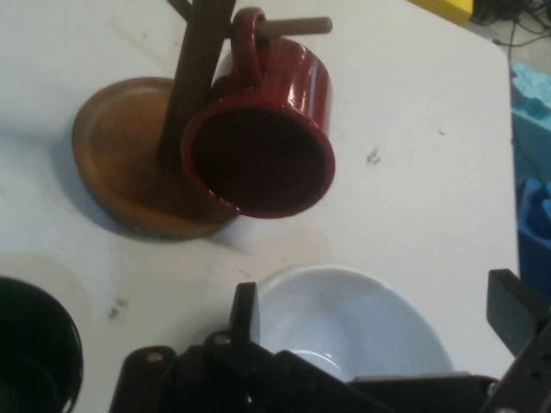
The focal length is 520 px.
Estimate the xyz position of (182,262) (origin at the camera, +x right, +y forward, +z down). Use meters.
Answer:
(-0.068, 0.375, 0.041)

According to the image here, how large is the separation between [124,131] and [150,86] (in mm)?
54

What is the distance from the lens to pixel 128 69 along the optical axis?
0.466 m

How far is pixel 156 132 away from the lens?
0.416 meters

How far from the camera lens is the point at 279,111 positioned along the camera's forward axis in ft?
1.008

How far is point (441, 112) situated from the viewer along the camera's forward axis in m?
0.585

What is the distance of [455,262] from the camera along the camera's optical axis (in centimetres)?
46.1

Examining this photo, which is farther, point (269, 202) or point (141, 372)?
point (269, 202)

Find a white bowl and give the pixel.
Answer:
[362, 321]

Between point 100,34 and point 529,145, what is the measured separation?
3.210 ft

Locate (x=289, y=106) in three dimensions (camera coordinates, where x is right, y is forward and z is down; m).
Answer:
(0.008, 0.306, -0.059)

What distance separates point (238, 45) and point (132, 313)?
18.4 centimetres

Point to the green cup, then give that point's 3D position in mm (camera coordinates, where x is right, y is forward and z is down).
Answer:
[30,348], at (-138, 295, 80)

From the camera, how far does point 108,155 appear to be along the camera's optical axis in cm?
38.8

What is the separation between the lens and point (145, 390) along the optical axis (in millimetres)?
108

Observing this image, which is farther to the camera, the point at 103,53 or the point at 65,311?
the point at 103,53

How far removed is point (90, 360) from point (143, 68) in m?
0.268

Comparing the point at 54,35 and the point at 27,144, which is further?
the point at 54,35

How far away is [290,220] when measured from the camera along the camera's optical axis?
0.429 metres
